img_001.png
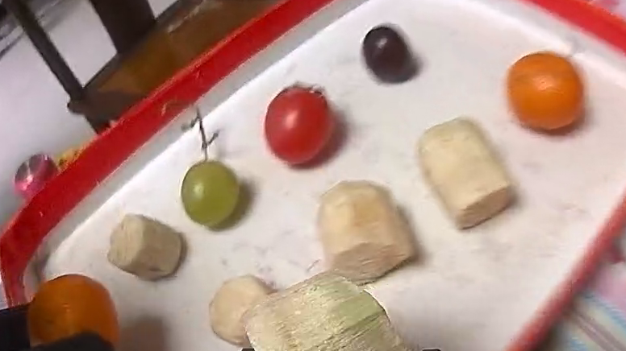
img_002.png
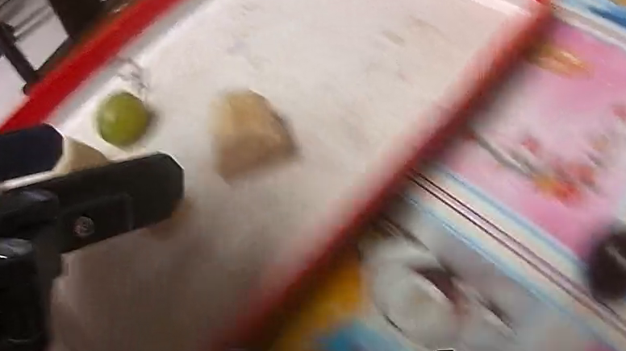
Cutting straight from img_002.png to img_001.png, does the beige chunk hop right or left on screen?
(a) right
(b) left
a
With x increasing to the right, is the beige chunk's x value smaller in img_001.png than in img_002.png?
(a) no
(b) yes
a
